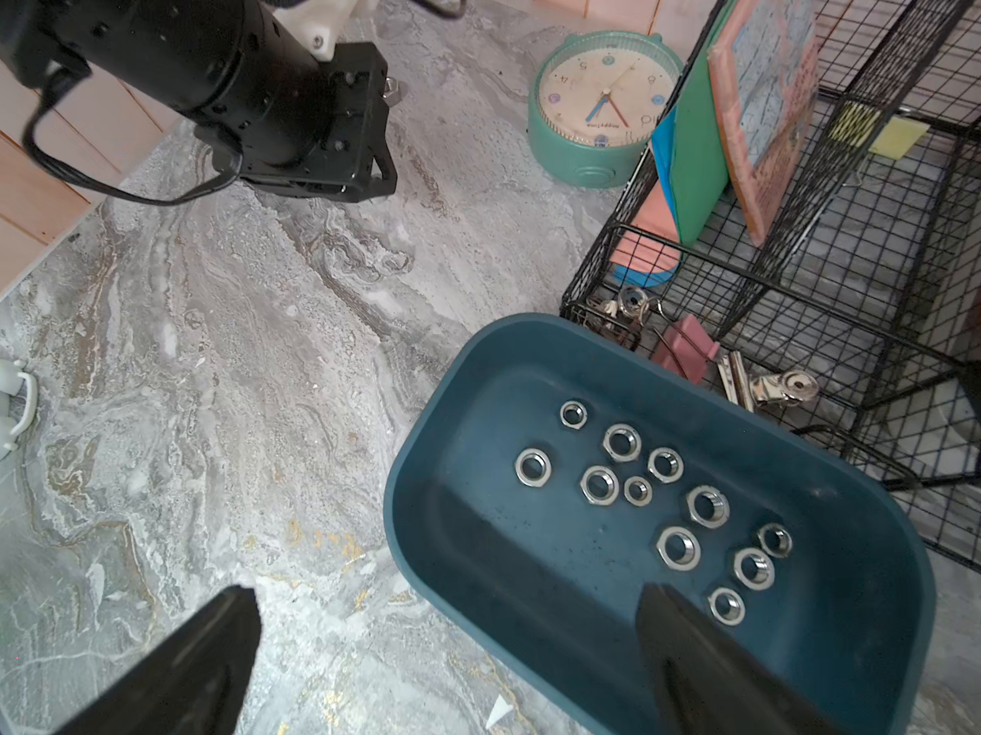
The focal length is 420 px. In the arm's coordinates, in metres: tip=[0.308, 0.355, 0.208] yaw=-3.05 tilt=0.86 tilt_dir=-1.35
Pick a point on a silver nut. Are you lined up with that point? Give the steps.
Silver nut: at (622, 431)
Spot straight below the gripper: (497, 571)
Error right in the image ≈ 0.088 m
Error up in the image ≈ 0.082 m
Image right, in the arm's axes = (cos(yaw), sin(yaw)) = (cos(-3.05), sin(-3.05)) = (-0.996, -0.091)
Image up, in the arm's axes = (-sin(yaw), cos(yaw)) = (0.091, -0.996)
Move = error right × image right + error up × image up = 0.088 × (-0.996, -0.091) + 0.082 × (0.091, -0.996) = (-0.080, -0.090) m
Goal = tip + move = (0.308, 0.355) + (-0.080, -0.090) = (0.228, 0.265) m
Length of the move = √((-0.080)² + (-0.090)²) = 0.120 m
Lined up (within 0.02 m)? 0.120 ≥ 0.02, so no
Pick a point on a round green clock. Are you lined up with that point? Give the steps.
Round green clock: at (601, 91)
Spot straight below the gripper: (497, 571)
Error right in the image ≈ 0.099 m
Error up in the image ≈ 0.342 m
Image right, in the arm's axes = (cos(yaw), sin(yaw)) = (cos(-3.05), sin(-3.05)) = (-0.996, -0.091)
Image up, in the arm's axes = (-sin(yaw), cos(yaw)) = (0.091, -0.996)
Move = error right × image right + error up × image up = 0.099 × (-0.996, -0.091) + 0.342 × (0.091, -0.996) = (-0.067, -0.350) m
Goal = tip + move = (0.308, 0.355) + (-0.067, -0.350) = (0.241, 0.005) m
Length of the move = √((-0.067)² + (-0.350)²) = 0.356 m
Lined up (within 0.02 m)? 0.356 ≥ 0.02, so no
